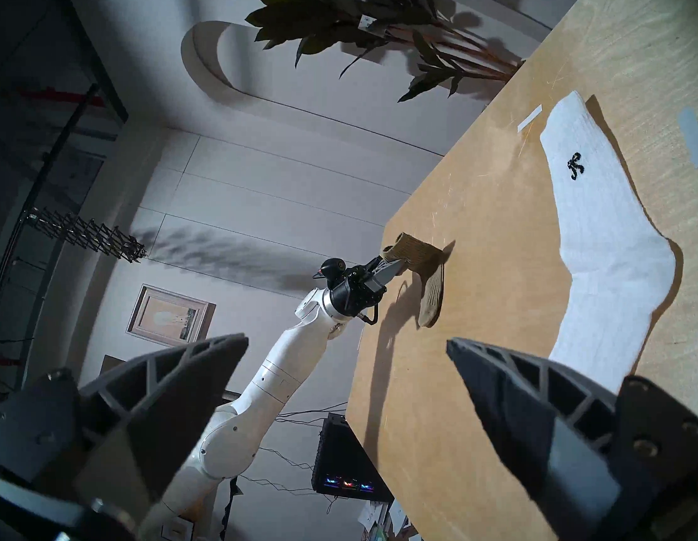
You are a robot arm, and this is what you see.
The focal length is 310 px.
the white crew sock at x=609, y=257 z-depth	0.19 metres
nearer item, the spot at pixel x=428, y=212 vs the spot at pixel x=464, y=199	The spot at pixel x=464, y=199
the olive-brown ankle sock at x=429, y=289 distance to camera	0.50 metres
